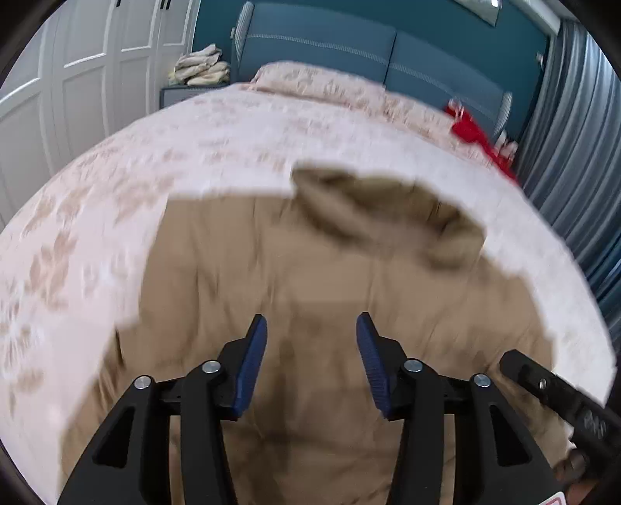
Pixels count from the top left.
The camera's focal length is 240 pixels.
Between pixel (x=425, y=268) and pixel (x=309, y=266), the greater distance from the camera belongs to pixel (x=425, y=268).
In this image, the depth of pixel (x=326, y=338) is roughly 157 mm.
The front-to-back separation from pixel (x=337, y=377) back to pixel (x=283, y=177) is 224 mm.
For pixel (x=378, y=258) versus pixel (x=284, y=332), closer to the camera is pixel (x=284, y=332).
